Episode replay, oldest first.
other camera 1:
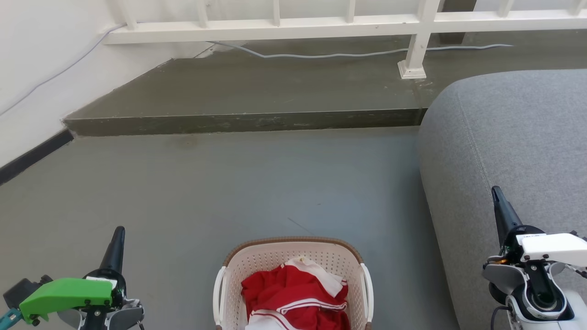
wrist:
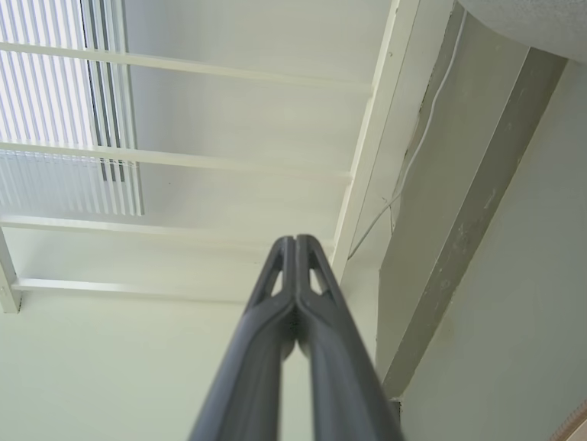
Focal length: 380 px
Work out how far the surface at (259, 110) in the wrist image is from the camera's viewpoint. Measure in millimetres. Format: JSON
{"value_mm": 921}
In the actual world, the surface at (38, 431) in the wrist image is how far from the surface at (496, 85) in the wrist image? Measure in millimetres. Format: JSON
{"value_mm": 1211}
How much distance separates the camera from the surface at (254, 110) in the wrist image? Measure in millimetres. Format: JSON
{"value_mm": 920}
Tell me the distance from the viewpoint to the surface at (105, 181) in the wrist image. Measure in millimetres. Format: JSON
{"value_mm": 917}
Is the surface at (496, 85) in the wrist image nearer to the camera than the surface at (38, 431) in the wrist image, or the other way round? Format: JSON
{"value": "surface at (496, 85) in the wrist image"}
